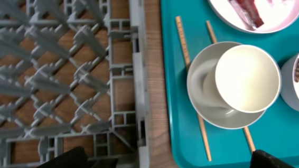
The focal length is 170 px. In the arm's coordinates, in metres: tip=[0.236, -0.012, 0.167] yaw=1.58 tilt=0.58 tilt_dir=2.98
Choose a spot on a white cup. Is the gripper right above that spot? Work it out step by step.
White cup: at (247, 78)
Going straight down, the gripper lands at: (156, 129)
Offset right in the image ≈ 0.096 m
Offset up in the image ≈ 0.064 m
Image right, in the arm's axes = (cos(yaw), sin(yaw)) = (cos(1.58), sin(1.58)) = (-0.009, 1.000)
Image up, in the arm's axes = (-sin(yaw), cos(yaw)) = (-1.000, -0.009)
Move = offset right · image right + offset up · image up = 0.096 · (-0.009, 1.000) + 0.064 · (-1.000, -0.009) = (-0.065, 0.095) m
Target = tip + move = (0.236, -0.012) + (-0.065, 0.095) = (0.171, 0.083) m
Length of the move = √((-0.065)² + 0.095²) = 0.115 m
Lined up (within 0.02 m)? 0.115 ≥ 0.02, so no
